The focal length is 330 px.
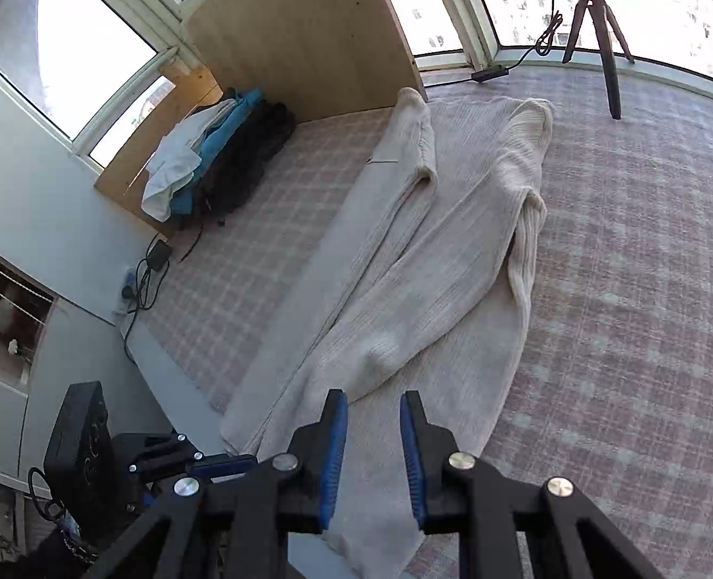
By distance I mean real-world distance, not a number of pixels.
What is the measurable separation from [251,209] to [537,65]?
1.894 feet

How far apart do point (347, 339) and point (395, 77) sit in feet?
1.46

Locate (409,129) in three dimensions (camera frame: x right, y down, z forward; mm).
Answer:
(71, -226, 420)

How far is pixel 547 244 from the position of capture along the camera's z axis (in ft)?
0.83

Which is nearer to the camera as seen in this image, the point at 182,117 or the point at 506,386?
the point at 506,386

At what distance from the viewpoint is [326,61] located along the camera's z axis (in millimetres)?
501

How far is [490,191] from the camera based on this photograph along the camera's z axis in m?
0.30

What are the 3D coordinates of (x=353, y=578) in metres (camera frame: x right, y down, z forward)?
(-0.006, 0.223, 0.181)

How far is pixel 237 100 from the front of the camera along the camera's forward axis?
0.58 m

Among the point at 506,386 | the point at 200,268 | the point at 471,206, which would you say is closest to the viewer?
the point at 506,386

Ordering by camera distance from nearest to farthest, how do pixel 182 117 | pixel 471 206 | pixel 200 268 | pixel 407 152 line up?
pixel 471 206
pixel 407 152
pixel 200 268
pixel 182 117

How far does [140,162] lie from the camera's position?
0.69 metres

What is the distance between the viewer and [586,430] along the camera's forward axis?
0.17 metres

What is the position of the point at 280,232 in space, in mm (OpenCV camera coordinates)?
(-115, -86, 482)

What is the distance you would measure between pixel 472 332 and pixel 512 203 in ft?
0.43

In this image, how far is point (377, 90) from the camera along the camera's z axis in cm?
50.8

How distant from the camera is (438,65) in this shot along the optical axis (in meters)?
0.51

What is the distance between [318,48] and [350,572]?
0.73 metres

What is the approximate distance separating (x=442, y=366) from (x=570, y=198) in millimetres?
207

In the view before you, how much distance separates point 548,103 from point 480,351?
0.35 metres

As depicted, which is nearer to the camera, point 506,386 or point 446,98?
point 506,386

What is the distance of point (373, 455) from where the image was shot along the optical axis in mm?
230
